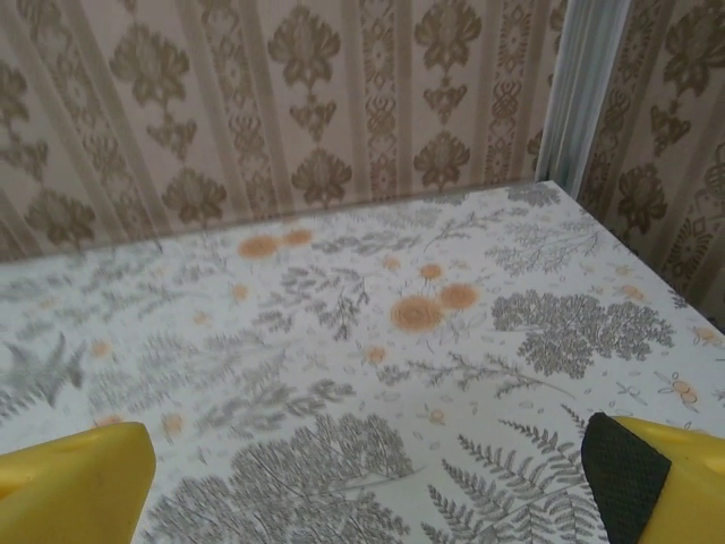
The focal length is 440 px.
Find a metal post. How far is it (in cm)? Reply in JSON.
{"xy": [589, 79], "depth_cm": 46.2}
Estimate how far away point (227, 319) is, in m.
0.37
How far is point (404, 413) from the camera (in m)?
0.29
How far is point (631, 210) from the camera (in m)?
0.45
